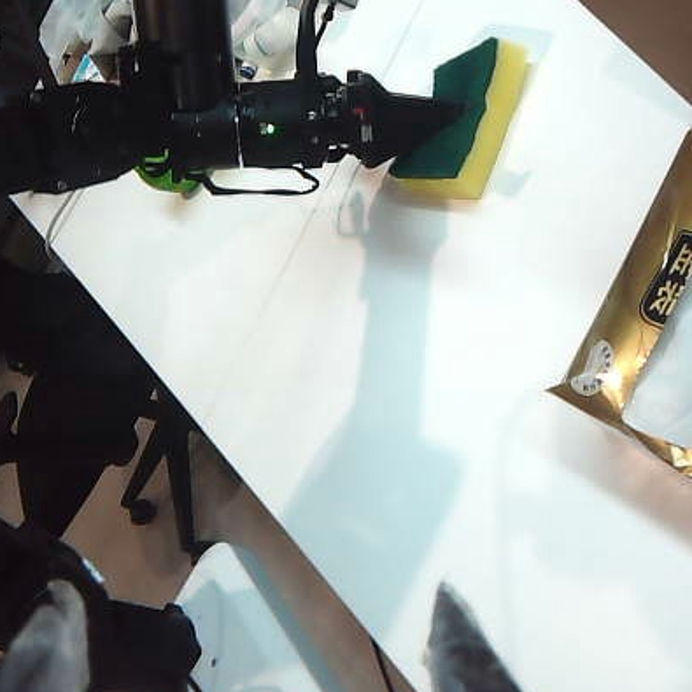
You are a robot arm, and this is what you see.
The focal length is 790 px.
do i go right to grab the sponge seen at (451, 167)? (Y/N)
Y

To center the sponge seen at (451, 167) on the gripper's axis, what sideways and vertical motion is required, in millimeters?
In the gripper's frame, pointing the fingers straight at the sponge seen at (451, 167) calls for a shift of 74 millimeters right and 121 millimeters down.

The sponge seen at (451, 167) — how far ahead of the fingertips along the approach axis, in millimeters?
Along where the gripper points, the separation between its tips and the sponge seen at (451, 167) is 421 millimeters.

